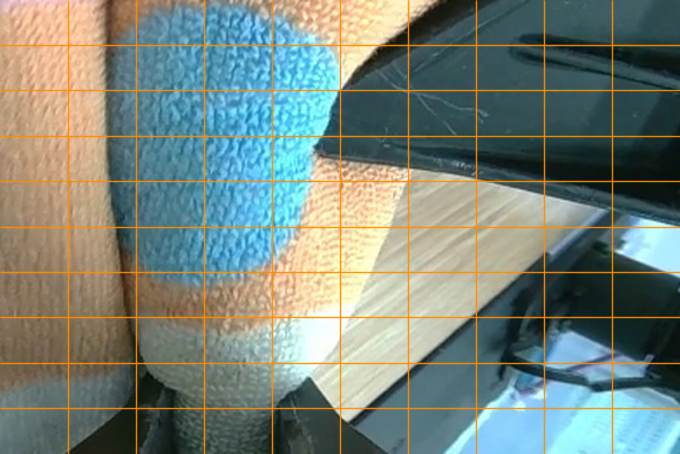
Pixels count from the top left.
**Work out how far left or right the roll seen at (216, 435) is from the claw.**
left by 2 mm

